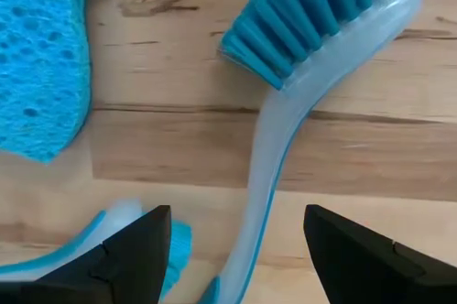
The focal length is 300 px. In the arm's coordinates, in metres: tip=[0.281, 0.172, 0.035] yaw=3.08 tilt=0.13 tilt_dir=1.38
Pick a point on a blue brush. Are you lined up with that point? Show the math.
Blue brush: pixel (282, 138)
Spot straight below the gripper: (237, 160)
Gap right in the image: about 0.020 m
Gap up in the image: about 0.013 m
Image right, in the arm's axes = (cos(yaw), sin(yaw)) = (cos(3.08), sin(3.08)) = (-0.998, 0.062)
Image up, in the arm's axes = (-sin(yaw), cos(yaw)) = (-0.062, -0.998)
Move = gap right * image right + gap up * image up = 0.020 * (-0.998, 0.062) + 0.013 * (-0.062, -0.998) = (-0.021, -0.012) m
Goal = tip + move = (0.281, 0.172) + (-0.021, -0.012) = (0.260, 0.160) m
Length of the move = sqrt((-0.021)^2 + (-0.012)^2) = 0.024 m
Lined up (within 0.02 m)? 0.024 >= 0.02, so no
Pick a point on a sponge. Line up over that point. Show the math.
Sponge: pixel (3, 69)
Spot straight below the gripper: (237, 160)
Gap right in the image: about -0.090 m
Gap up in the image: about 0.048 m
Image right, in the arm's axes = (cos(yaw), sin(yaw)) = (cos(3.08), sin(3.08)) = (-0.998, 0.062)
Image up, in the arm's axes = (-sin(yaw), cos(yaw)) = (-0.062, -0.998)
Move = gap right * image right + gap up * image up = -0.090 * (-0.998, 0.062) + 0.048 * (-0.062, -0.998) = (0.087, -0.053) m
Goal = tip + move = (0.281, 0.172) + (0.087, -0.053) = (0.368, 0.119) m
Length of the move = sqrt(0.087^2 + (-0.053)^2) = 0.102 m
Lined up before the move (within 0.02 m)? 0.102 >= 0.02, so no
